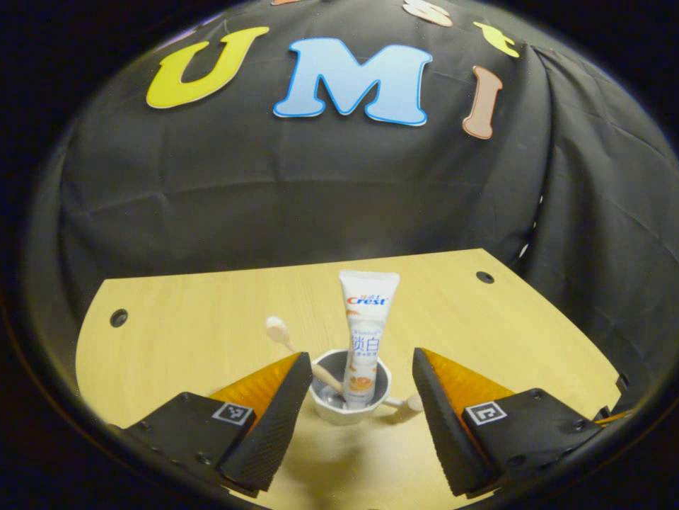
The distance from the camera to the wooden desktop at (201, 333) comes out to 34.5 cm.
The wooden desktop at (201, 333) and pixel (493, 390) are 44.1 cm apart.
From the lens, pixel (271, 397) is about 8.3 cm away.
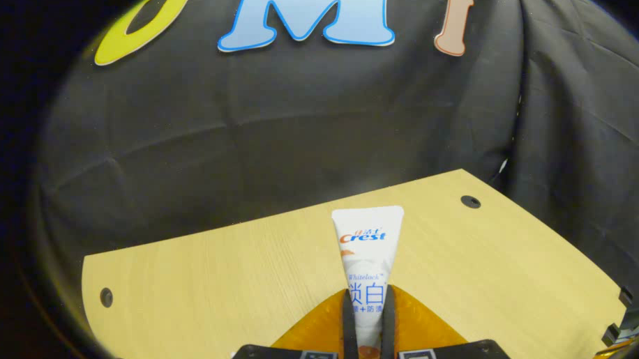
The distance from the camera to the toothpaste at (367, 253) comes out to 11.3 cm.
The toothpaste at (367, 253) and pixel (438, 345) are 6.8 cm apart.
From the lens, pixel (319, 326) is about 8.5 cm away.
